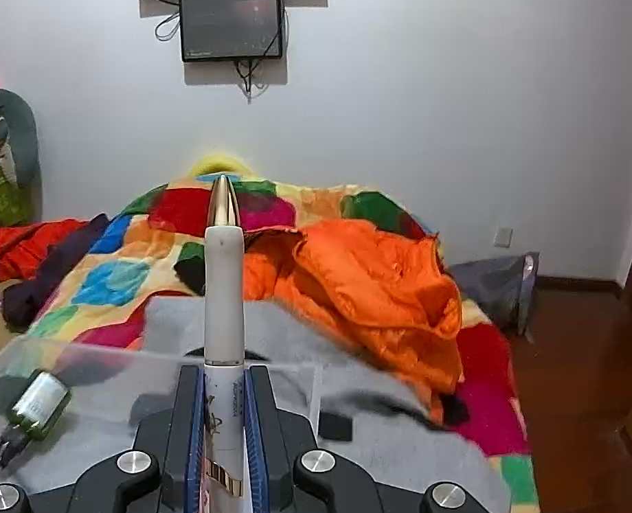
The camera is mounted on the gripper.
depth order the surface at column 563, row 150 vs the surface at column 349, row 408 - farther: The surface at column 563, row 150.
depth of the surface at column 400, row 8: 149.7 cm.
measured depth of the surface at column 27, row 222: 168.1 cm.
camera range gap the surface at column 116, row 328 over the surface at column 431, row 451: 26.5 cm.
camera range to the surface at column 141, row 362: 29.1 cm.
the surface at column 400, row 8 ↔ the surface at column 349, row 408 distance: 160.4 cm.
